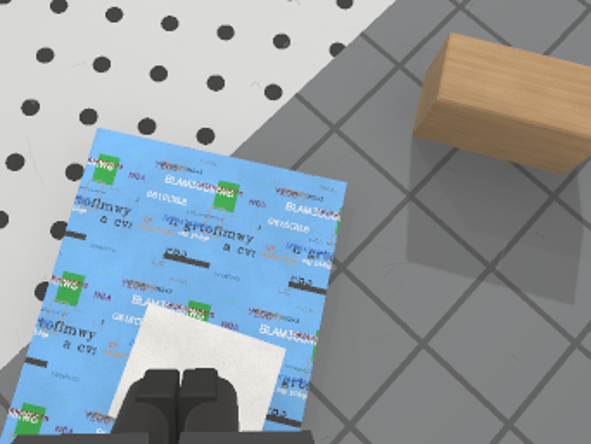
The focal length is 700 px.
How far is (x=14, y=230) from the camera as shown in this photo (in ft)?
1.103

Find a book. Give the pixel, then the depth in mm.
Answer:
(184, 260), 331 mm

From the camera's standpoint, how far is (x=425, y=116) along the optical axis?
347mm

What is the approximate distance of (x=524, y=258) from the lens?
36.1cm

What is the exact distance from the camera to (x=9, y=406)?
314mm

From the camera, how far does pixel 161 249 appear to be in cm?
33.1

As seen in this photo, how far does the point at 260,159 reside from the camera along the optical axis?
36.0 cm

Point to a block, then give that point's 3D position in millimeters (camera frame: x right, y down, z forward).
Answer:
(204,349), at (-34, 47, 259)

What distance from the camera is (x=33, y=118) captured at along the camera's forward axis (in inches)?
13.88
